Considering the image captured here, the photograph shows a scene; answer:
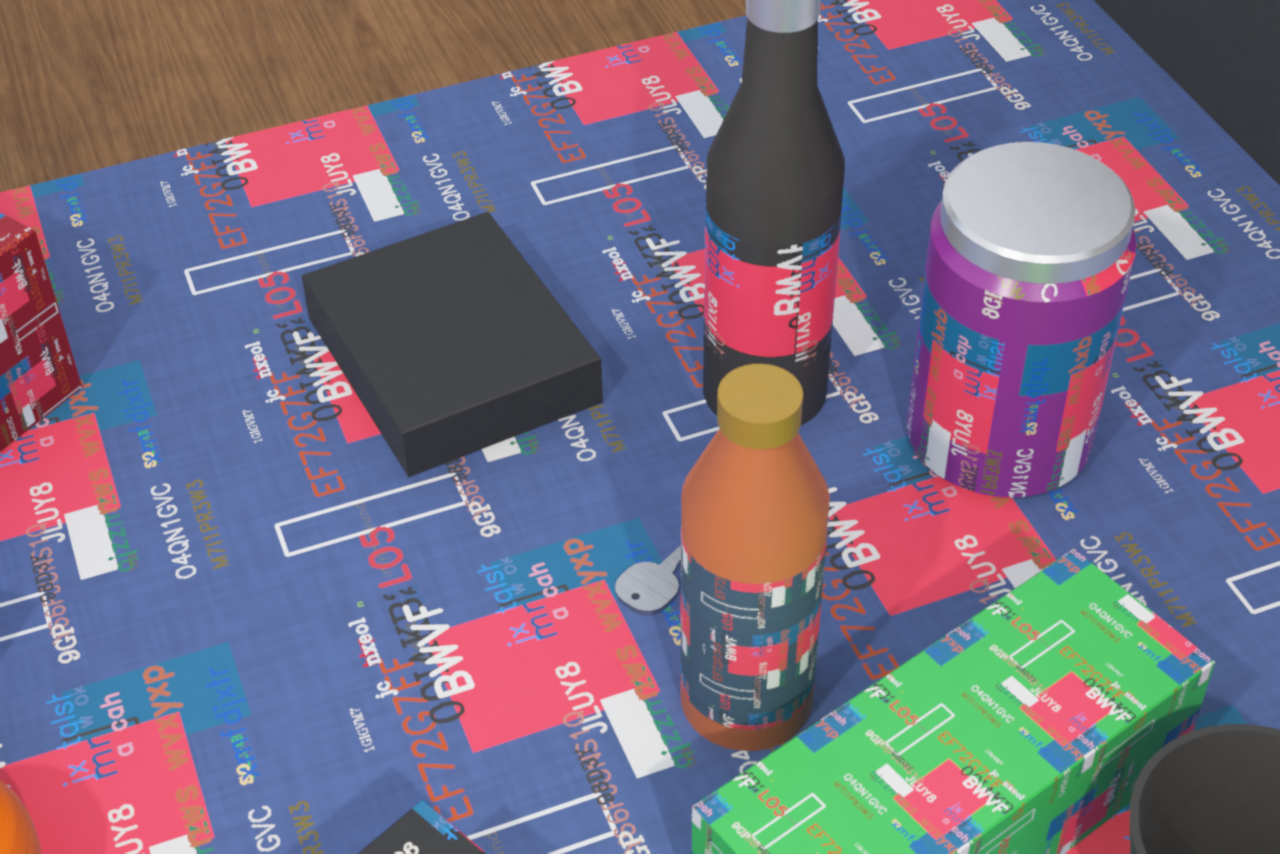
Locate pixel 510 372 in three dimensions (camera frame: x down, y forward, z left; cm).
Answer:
(-2.5, 91.3, 6.0)

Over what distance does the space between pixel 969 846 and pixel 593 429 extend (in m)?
0.312

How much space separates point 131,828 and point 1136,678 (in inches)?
15.58

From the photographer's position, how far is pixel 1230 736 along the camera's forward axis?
70.7 centimetres

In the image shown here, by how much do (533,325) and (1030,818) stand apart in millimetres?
350

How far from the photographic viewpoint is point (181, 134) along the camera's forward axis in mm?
2592

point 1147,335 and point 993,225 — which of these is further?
point 1147,335

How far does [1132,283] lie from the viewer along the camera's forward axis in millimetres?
997

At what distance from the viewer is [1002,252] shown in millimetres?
796

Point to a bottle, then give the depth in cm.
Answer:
(752,567), 71.7 cm

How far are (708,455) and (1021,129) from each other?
0.454m

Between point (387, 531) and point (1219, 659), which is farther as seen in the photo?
point (387, 531)

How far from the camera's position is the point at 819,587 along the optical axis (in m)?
0.750

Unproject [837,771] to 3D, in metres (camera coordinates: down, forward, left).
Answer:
(0.125, 0.711, -0.072)

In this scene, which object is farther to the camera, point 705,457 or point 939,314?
point 939,314

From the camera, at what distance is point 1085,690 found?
0.735 metres

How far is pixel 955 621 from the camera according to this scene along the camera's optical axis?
2.773 ft

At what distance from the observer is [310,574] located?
868 millimetres
